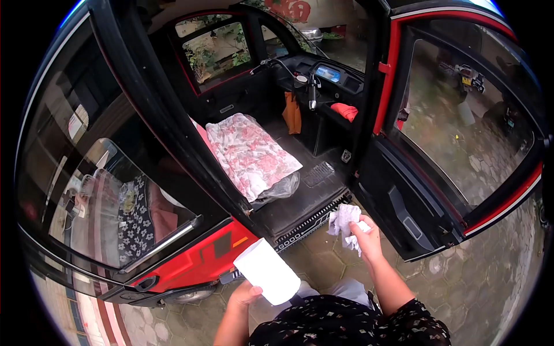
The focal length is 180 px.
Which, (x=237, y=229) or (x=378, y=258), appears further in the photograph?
(x=237, y=229)

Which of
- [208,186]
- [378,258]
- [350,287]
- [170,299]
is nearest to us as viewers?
[378,258]

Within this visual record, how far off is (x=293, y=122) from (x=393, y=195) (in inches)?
31.62

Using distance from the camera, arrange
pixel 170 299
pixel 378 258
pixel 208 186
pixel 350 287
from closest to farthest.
pixel 378 258 → pixel 208 186 → pixel 350 287 → pixel 170 299

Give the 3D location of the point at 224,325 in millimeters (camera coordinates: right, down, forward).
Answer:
(-142, 335, 287)

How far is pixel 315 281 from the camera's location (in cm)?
110.5

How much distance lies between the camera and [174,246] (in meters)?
0.48

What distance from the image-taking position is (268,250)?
35.1 cm

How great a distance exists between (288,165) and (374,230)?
58.6 centimetres

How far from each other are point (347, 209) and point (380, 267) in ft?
0.56

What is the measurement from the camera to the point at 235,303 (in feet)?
1.07

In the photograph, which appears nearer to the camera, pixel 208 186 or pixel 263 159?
pixel 208 186

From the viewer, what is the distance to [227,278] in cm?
89.3

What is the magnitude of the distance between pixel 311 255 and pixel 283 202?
472mm

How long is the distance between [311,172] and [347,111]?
51.6 centimetres

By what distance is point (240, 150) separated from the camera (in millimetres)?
1028

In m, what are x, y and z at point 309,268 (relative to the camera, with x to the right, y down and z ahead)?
(0.172, 0.649, 1.179)

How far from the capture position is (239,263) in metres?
0.32

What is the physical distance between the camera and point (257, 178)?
34.55 inches

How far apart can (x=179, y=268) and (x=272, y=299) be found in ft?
1.47

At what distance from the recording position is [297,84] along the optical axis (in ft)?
3.10

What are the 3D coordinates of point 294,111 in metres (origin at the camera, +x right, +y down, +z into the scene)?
(0.053, -0.435, 1.071)

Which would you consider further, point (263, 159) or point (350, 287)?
point (263, 159)
